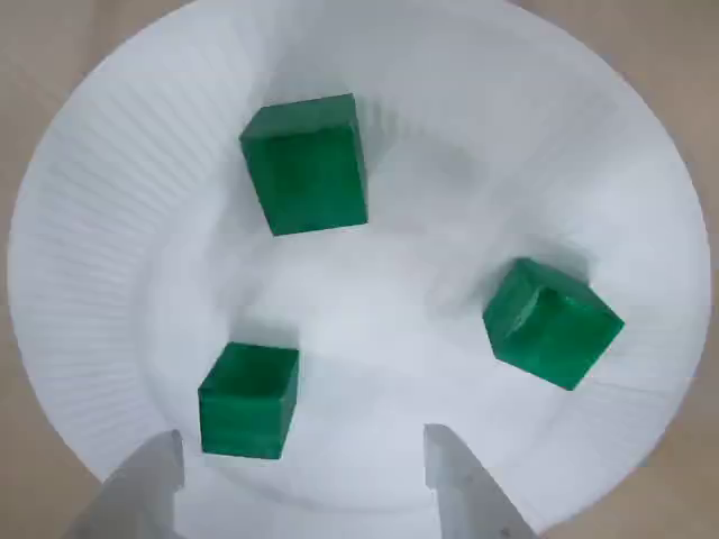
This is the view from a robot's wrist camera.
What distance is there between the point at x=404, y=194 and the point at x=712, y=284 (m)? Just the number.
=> 0.09
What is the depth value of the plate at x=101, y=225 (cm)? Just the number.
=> 11
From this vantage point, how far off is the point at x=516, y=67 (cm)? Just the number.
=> 9
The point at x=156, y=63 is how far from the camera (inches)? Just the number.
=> 3
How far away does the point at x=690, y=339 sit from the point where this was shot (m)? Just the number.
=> 0.11
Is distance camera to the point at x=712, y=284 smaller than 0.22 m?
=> Yes
